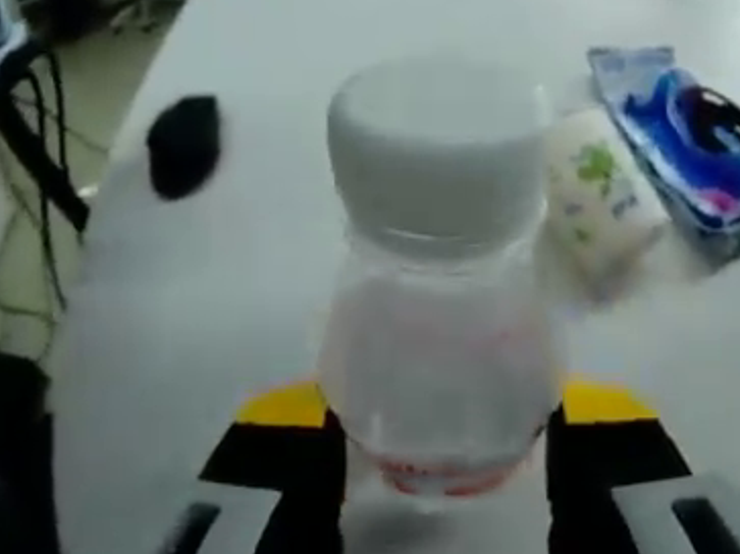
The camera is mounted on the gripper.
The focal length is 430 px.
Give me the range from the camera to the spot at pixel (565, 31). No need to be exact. 35 centimetres
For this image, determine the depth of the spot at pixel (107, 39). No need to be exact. 223 centimetres
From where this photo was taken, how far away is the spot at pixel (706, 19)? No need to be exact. 36 centimetres
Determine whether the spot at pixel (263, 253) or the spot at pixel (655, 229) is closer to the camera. The spot at pixel (655, 229)
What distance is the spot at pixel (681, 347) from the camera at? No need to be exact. 19 centimetres
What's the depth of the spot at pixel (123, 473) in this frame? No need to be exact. 20 centimetres
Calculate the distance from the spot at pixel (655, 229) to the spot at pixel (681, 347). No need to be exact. 7 centimetres
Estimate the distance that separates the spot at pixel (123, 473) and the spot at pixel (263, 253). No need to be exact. 17 centimetres
